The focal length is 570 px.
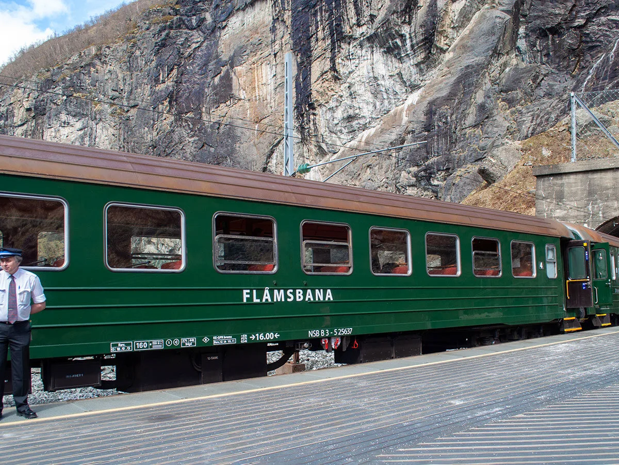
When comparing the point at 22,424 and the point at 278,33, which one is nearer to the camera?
the point at 22,424

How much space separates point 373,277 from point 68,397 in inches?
216

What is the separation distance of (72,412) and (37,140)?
3.29 m

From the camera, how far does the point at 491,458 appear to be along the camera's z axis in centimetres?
443

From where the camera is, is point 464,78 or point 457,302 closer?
point 457,302

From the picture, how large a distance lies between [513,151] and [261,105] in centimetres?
2387

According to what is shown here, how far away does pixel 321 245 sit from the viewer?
9.31 m

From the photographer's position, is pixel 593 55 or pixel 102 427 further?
pixel 593 55

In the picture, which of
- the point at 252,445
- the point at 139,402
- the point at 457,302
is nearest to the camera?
the point at 252,445

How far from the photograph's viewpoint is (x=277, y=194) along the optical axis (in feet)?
28.7

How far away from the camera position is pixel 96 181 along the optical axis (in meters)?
7.05

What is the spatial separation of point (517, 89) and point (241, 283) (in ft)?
111

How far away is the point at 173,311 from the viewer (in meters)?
7.46

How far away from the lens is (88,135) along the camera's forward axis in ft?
186

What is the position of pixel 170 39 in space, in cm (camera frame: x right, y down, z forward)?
(-1376, -1923, 5769)

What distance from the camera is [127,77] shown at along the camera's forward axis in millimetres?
58575

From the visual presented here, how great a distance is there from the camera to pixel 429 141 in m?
36.0

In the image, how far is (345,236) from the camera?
31.6ft

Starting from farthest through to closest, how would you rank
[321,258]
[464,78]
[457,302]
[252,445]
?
[464,78], [457,302], [321,258], [252,445]

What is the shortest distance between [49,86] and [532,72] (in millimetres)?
47160

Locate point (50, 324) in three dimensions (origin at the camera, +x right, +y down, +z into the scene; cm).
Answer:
(-288, 103, 651)

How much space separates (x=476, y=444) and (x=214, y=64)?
5316 centimetres

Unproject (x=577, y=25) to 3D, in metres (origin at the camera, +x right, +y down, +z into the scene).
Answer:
(18.13, -13.99, 38.15)
